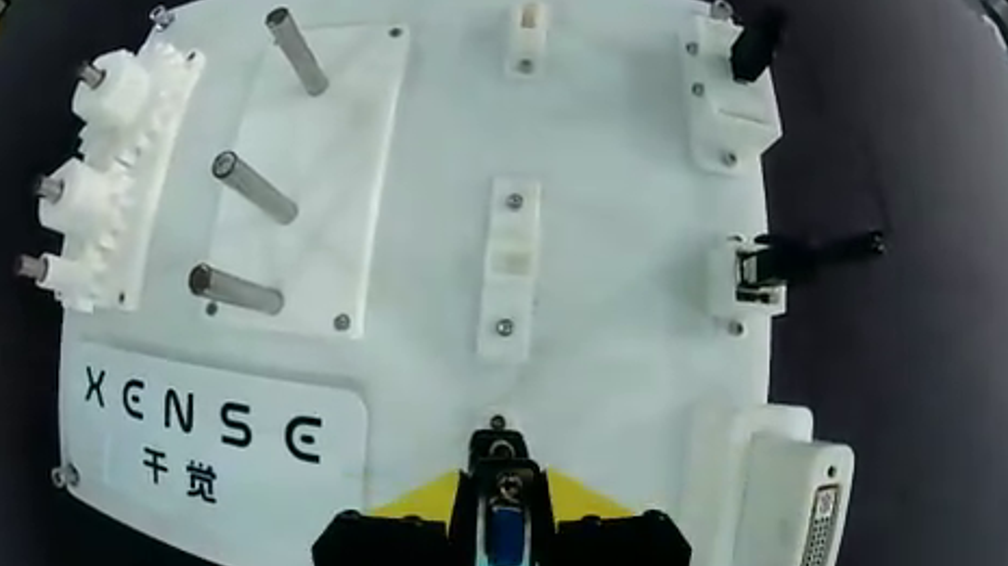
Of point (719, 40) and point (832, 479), point (719, 40) is lower.
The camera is 149 mm above the table.
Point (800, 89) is 0 mm above the table.
